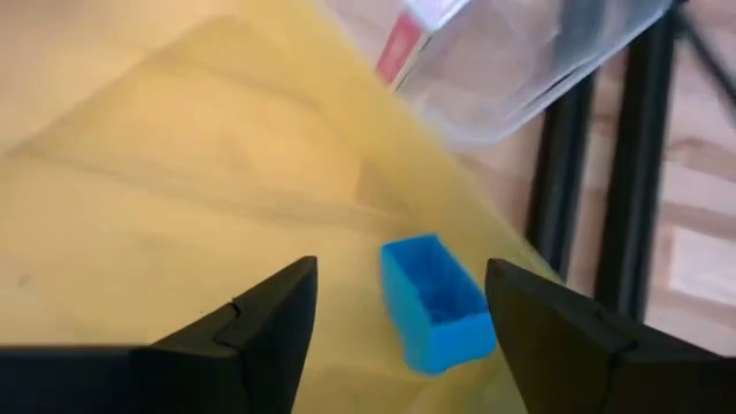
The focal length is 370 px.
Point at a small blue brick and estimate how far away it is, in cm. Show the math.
Location: (436, 305)
Edges: (413, 237), (457, 363)
Size in pixels = √((457 − 413)² + (363 − 237)²) = 133 px
Physical size ≈ 6.3 cm
Depth = focal length × physical size ÷ size in pixels = 370 × 6.3 ÷ 133 = 17.5 cm
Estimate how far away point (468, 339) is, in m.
0.155
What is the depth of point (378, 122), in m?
0.219
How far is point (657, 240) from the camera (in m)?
0.251
